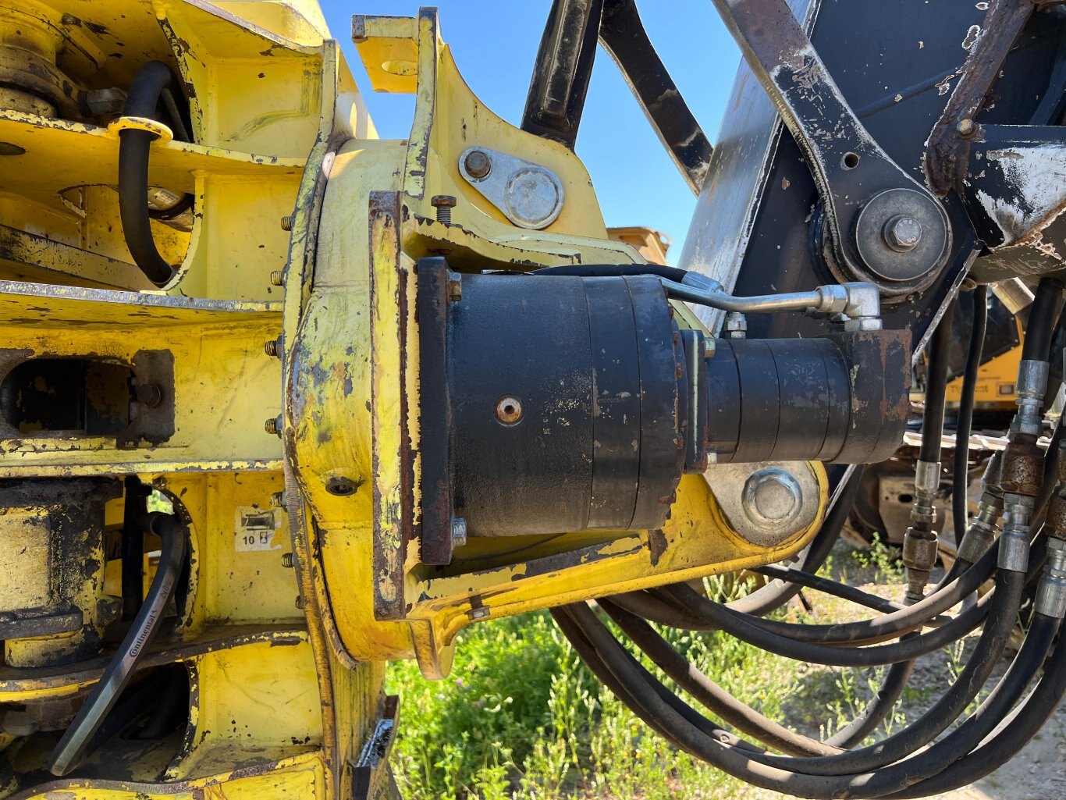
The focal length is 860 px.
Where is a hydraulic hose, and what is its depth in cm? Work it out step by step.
Pixel: (127, 648)
Opposite edges: (63, 774), (182, 525)
Size in the image = √((182 − 63)² + (774 − 525)²) = 276 px
Physical size ≈ 24.6 cm
Depth = focal length × physical size ÷ size in the image = 860 × 24.6 ÷ 276 = 76.7 cm
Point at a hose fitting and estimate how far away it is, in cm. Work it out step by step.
Pixel: (1015, 532)
Opposite edges: (1012, 570), (1018, 495)
Size in the image = √((1018 − 1012)² + (570 − 495)²) = 75 px
Physical size ≈ 7.3 cm
Depth = focal length × physical size ÷ size in the image = 860 × 7.3 ÷ 75 = 83.7 cm
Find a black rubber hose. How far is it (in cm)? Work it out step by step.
Pixel: (836, 631)
Opposite edges: (642, 614), (990, 573)
Size in the image = √((990 − 642)² + (614 − 573)²) = 350 px
Physical size ≈ 36.3 cm
Depth = focal length × physical size ÷ size in the image = 860 × 36.3 ÷ 350 = 89.2 cm
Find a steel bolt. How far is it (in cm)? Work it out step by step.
Pixel: (772, 498)
Opposite edges: (766, 529), (776, 467)
Size in the image = √((776 − 766)² + (529 − 467)²) = 63 px
Physical size ≈ 5.6 cm
Depth = focal length × physical size ÷ size in the image = 860 × 5.6 ÷ 63 = 76.4 cm
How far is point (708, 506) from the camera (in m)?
0.791
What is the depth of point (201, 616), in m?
0.855
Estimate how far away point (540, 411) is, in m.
0.589
